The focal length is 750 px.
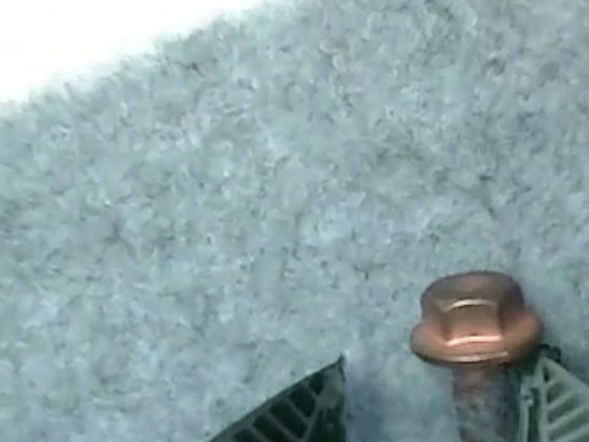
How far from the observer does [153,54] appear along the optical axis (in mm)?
132

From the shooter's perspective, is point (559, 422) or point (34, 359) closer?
point (559, 422)

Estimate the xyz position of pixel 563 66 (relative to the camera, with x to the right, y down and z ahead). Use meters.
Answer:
(0.045, -0.026, 0.125)

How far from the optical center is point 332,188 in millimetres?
131

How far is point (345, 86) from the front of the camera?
0.129m

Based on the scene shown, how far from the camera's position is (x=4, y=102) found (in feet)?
0.443

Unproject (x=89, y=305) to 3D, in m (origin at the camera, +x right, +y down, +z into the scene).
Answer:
(-0.036, 0.015, 0.136)

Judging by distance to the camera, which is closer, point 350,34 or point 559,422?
point 559,422

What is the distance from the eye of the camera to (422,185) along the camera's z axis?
0.424ft

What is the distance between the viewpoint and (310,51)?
129 mm

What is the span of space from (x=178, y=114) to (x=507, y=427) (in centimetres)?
7.6

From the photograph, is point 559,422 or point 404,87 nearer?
point 559,422

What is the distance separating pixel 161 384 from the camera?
13.6 centimetres

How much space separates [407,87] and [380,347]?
0.045 m

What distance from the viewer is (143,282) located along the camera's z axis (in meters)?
0.135

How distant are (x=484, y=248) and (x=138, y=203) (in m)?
0.061

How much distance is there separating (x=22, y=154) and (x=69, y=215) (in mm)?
13

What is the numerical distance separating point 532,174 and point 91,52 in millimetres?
77

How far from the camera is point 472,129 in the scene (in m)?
0.128

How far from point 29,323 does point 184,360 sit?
28 mm

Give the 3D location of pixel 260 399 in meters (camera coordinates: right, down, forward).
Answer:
(-0.006, 0.032, 0.134)
